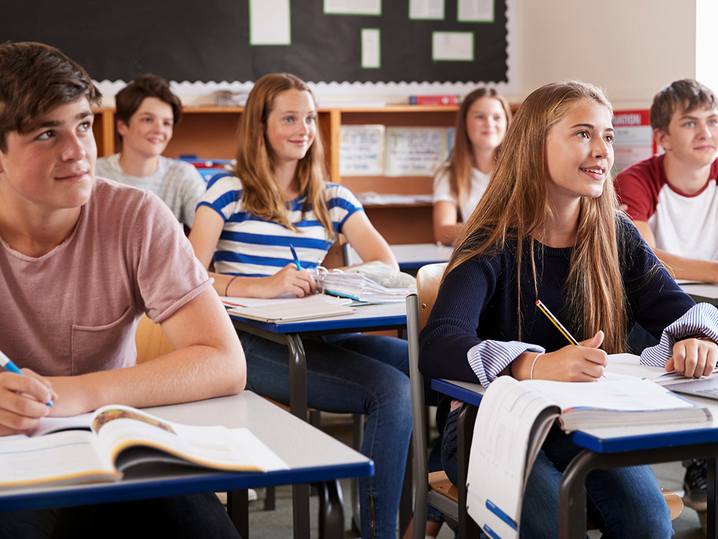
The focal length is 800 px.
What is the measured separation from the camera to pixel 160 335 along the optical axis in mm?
1545

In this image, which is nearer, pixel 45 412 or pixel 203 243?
pixel 45 412

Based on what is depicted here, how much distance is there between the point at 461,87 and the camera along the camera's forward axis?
492cm

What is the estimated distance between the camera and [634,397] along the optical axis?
1.14 meters

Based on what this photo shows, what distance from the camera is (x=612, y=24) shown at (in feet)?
13.8

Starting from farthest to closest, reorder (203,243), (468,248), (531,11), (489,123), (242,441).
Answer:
(531,11)
(489,123)
(203,243)
(468,248)
(242,441)

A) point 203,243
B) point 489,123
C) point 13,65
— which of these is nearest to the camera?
point 13,65

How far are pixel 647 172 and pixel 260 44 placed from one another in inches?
96.7

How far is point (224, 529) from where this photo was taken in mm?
1165

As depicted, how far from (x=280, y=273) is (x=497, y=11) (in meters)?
3.21

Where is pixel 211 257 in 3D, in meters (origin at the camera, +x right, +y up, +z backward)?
(-0.49, 0.04, -2.64)

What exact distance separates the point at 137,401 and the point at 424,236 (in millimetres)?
3970

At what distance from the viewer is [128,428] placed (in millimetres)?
883

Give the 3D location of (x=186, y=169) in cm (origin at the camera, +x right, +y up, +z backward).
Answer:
(-82, 48, -381)

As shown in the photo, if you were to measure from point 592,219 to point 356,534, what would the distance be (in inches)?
50.4

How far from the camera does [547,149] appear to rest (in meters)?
1.70

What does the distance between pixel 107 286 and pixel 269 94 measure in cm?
157

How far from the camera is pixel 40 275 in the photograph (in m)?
1.36

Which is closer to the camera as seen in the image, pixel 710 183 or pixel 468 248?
pixel 468 248

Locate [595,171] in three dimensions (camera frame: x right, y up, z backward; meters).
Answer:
(0.49, 0.20, -1.67)

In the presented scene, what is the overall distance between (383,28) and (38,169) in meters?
3.79

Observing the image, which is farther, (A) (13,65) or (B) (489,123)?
(B) (489,123)

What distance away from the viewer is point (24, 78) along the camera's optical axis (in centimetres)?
122
